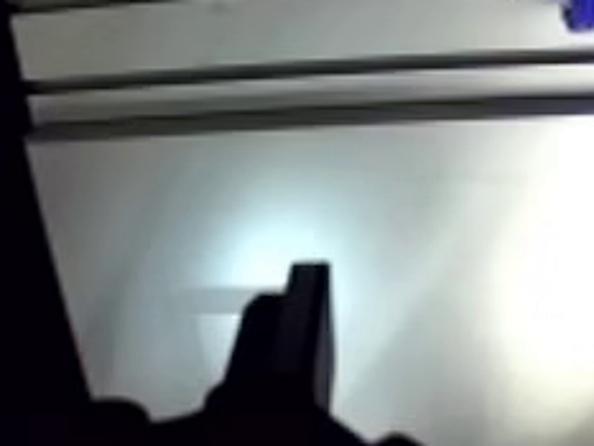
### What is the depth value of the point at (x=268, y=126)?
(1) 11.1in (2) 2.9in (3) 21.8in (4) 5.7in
3

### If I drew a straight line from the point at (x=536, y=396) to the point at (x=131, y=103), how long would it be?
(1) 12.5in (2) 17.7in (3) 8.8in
1

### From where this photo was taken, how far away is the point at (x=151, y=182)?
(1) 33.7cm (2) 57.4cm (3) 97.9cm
2

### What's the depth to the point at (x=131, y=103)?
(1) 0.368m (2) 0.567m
2

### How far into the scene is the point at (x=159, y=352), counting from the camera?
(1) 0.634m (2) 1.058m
1

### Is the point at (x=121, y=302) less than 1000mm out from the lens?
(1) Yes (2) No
1

